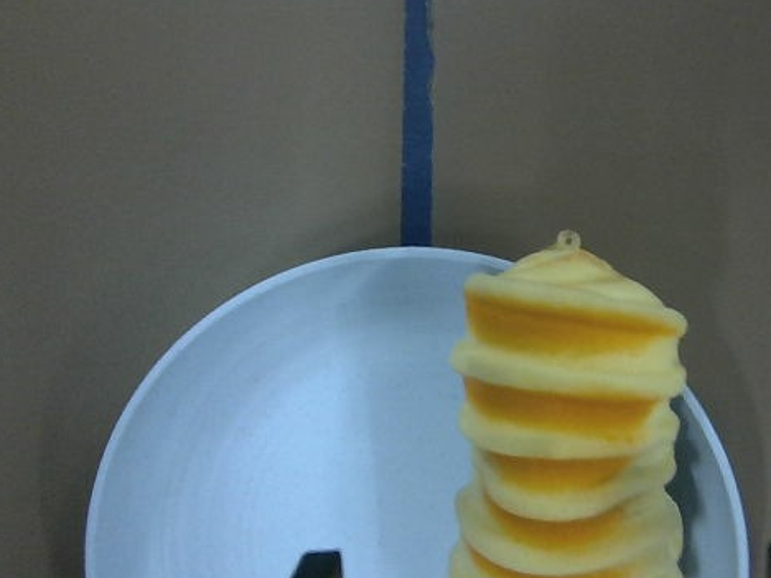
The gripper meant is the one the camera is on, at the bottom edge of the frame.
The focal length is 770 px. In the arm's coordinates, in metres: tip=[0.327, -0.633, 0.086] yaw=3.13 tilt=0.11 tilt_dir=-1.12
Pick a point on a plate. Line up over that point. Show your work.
Plate: pixel (290, 430)
Going straight down, the gripper lands at: (548, 514)
Error right in the image ≈ -0.084 m
Error up in the image ≈ 0.013 m
Image right, in the arm's axes = (cos(yaw), sin(yaw)) = (cos(3.13), sin(3.13)) = (-1.000, 0.012)
Image up, in the arm's axes = (-sin(yaw), cos(yaw)) = (-0.012, -1.000)
Move = error right · image right + error up · image up = -0.084 · (-1.000, 0.012) + 0.013 · (-0.012, -1.000) = (0.084, -0.014) m
Goal = tip + move = (0.327, -0.633) + (0.084, -0.014) = (0.411, -0.647) m
Distance to move = √(0.084² + (-0.014)²) = 0.085 m
Already lined up (within 0.02 m)? 0.085 ≥ 0.02, so no
